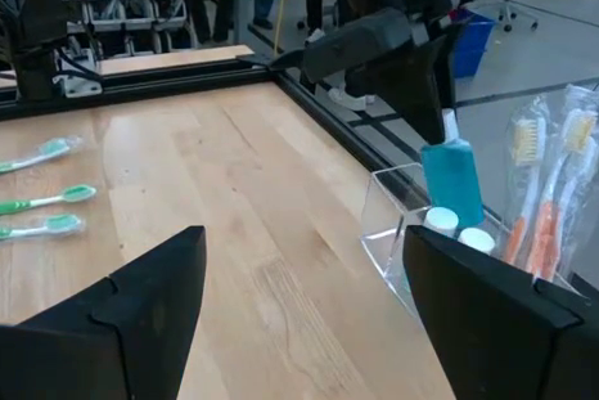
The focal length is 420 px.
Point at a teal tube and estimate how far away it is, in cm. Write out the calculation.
Pixel: (451, 181)
Endpoints: (425, 174), (475, 165)
Apparent size = √((475 - 425)² + (174 - 165)²) = 51 px
Real size ≈ 3.4 cm
Distance from the camera = focal length · real size / apparent size = 420 · 3.4 / 51 = 28.0 cm
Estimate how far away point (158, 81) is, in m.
0.658
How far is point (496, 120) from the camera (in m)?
2.433
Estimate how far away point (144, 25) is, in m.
2.105
